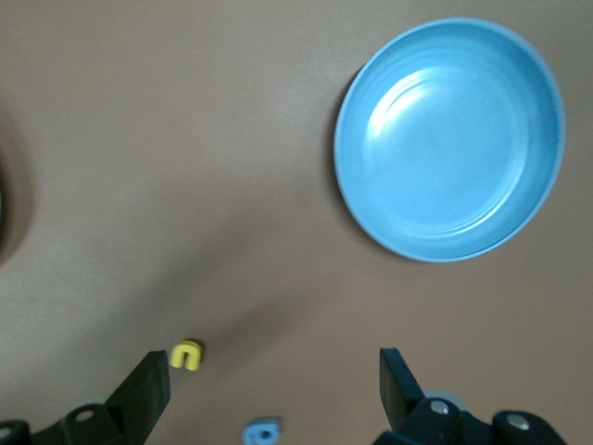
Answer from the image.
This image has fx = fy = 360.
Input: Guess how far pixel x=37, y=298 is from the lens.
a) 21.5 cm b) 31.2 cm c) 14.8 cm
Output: b
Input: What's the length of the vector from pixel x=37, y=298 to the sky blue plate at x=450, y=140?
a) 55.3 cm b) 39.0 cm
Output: b
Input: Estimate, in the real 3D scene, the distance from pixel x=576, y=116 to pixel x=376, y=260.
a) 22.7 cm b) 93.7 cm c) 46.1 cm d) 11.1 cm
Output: a
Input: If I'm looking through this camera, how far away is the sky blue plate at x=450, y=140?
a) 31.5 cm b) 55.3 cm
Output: a
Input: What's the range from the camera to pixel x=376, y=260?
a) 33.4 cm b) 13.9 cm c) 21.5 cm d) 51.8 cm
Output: a
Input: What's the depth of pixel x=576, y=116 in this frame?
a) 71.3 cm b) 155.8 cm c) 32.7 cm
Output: c
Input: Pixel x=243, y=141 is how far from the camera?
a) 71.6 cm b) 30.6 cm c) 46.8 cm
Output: b
